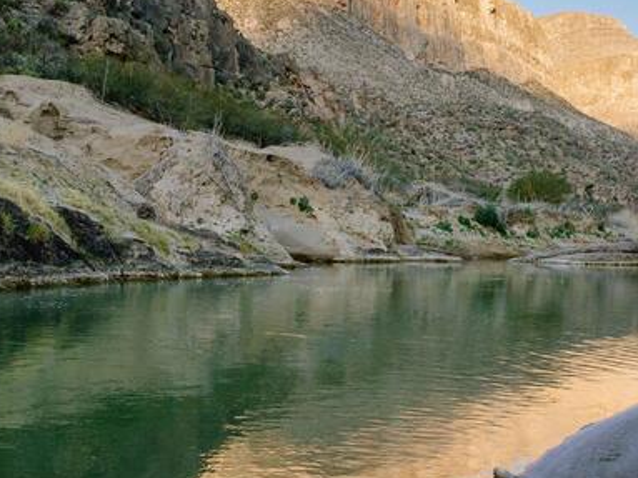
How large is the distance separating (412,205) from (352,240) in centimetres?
1697

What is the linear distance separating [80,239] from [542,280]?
18.9 meters

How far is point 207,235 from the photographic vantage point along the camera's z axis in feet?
86.5

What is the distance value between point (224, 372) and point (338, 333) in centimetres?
412

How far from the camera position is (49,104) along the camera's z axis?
2748 centimetres

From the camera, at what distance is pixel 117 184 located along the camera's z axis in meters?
25.3

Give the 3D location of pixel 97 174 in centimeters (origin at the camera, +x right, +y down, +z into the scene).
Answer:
(-628, -184, 2489)

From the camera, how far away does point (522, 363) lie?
1294cm

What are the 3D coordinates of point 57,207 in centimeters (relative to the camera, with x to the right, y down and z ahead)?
(-612, -74, 2052)

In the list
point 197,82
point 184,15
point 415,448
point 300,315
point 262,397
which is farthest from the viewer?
point 184,15

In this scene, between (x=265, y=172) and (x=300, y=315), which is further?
(x=265, y=172)

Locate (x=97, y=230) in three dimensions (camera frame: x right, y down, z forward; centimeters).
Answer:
(-546, -20, 2161)

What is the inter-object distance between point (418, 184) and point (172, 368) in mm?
50686

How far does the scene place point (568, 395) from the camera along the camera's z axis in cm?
1059

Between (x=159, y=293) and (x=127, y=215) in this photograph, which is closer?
(x=159, y=293)

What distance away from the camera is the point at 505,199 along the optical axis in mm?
63969

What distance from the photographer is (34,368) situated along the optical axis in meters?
10.5

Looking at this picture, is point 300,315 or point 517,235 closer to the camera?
point 300,315

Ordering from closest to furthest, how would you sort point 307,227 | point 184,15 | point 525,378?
point 525,378
point 307,227
point 184,15

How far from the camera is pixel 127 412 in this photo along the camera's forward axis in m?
8.61

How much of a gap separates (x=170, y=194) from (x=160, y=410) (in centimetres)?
1896

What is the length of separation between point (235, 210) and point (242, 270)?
342 centimetres

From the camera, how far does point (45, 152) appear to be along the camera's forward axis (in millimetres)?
23398
